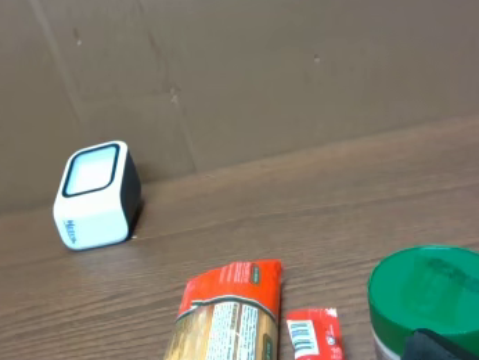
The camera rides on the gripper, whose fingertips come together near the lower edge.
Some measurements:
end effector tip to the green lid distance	178 mm.
